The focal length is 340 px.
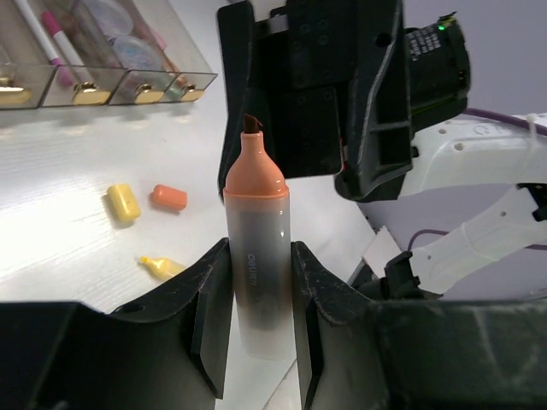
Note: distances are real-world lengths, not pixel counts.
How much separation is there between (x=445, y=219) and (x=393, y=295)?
1.091 feet

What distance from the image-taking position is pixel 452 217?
0.765 metres

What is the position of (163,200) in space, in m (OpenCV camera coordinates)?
(-0.134, -0.011, 0.400)

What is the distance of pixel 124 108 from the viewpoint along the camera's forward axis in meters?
0.435

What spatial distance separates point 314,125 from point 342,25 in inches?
2.09

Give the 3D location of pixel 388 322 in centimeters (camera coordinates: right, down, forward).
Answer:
(1.1, 1.1, 3.3)

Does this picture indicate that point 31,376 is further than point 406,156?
No

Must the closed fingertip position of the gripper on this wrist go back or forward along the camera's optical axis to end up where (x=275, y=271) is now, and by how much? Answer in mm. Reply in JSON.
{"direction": "back", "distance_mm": 46}

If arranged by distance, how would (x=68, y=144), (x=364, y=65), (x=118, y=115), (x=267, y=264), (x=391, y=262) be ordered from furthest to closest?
(x=391, y=262) → (x=118, y=115) → (x=68, y=144) → (x=364, y=65) → (x=267, y=264)

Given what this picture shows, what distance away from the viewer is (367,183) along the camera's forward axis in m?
0.147

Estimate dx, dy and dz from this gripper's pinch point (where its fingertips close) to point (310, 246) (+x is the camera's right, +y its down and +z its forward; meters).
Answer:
(0.067, 0.049, 0.445)

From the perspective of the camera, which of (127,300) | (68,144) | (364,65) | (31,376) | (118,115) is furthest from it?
(118,115)

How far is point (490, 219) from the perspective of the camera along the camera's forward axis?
0.425 m

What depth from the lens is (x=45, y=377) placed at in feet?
0.098

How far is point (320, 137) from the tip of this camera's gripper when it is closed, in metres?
0.077

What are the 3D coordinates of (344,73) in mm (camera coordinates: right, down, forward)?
(36, -71, 174)

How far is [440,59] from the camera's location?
221 mm

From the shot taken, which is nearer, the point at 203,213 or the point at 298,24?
the point at 298,24

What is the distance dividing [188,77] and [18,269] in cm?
31.3

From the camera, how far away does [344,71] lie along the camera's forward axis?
0.173 m

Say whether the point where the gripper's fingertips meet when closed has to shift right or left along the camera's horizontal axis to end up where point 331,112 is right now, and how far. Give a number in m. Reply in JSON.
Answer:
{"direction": "right", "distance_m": 0.037}

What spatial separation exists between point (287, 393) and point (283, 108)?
0.183 metres

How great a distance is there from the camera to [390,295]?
550mm

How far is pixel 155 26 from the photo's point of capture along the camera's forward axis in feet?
1.744

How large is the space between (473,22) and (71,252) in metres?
0.766

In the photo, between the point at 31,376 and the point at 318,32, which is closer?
the point at 31,376

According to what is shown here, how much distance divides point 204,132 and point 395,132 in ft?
1.323
